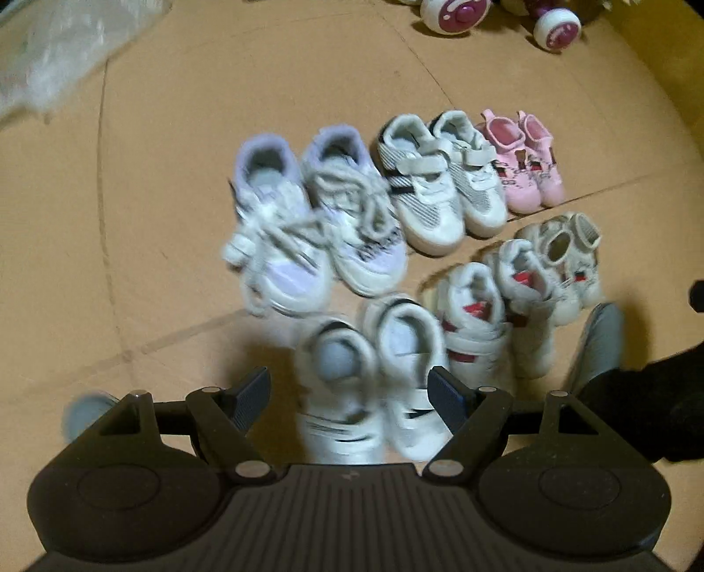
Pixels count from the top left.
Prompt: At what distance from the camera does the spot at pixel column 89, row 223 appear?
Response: about 28.1cm

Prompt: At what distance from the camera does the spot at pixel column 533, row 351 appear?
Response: about 31.3cm

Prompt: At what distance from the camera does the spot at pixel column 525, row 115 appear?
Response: about 35.9cm

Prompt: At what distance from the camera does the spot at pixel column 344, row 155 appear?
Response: about 29.6cm

